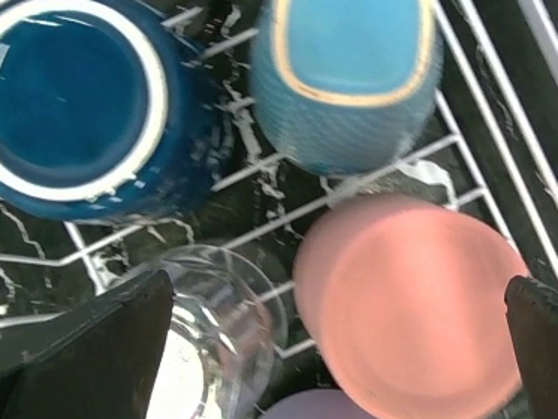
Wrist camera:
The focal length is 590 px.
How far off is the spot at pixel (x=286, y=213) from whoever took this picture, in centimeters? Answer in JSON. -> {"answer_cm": 30.8}
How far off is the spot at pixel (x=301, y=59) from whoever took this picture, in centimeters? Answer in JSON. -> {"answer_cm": 18.2}
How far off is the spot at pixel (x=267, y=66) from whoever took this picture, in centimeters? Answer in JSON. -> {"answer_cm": 19.6}
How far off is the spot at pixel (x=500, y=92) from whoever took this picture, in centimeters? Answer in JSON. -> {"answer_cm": 29.7}
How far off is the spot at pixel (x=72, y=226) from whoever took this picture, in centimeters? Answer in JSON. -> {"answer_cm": 31.7}
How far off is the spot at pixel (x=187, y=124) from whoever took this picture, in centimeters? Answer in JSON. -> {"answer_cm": 21.2}
